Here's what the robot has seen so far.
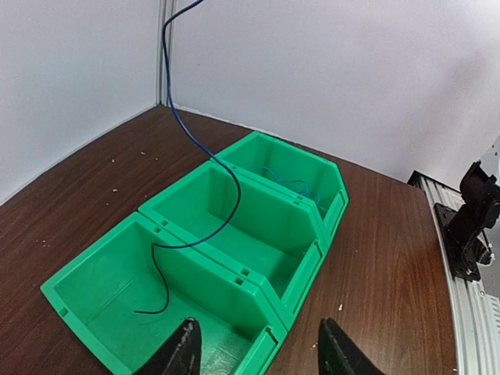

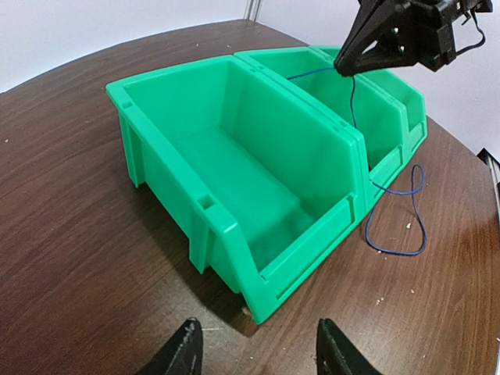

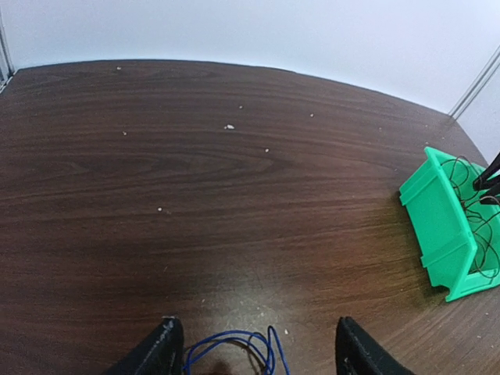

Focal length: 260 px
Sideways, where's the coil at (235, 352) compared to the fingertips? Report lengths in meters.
Left 0.018 meters

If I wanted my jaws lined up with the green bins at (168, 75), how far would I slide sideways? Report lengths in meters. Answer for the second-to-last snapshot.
Left 0.070 meters

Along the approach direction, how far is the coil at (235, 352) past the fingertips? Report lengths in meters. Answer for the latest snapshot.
Approx. 0.047 meters

